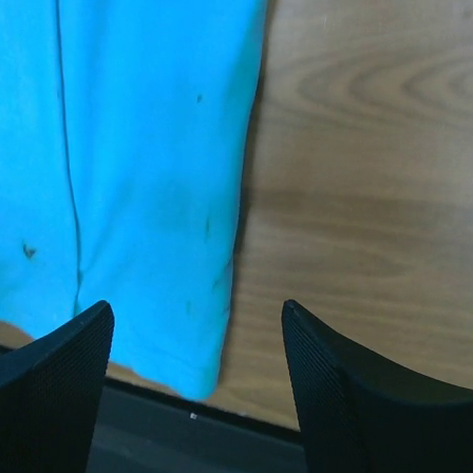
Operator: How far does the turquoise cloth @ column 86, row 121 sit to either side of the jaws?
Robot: left 6 cm
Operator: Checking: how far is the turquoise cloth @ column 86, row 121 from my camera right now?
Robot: 21 cm
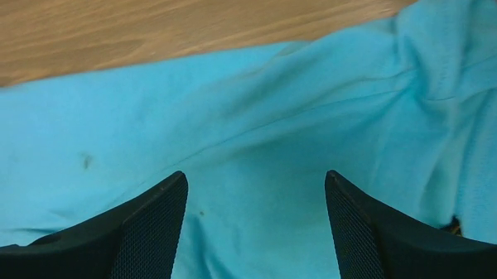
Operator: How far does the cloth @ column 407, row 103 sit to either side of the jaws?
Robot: right 8 cm
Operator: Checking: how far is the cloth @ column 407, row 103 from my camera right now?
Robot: 17 cm
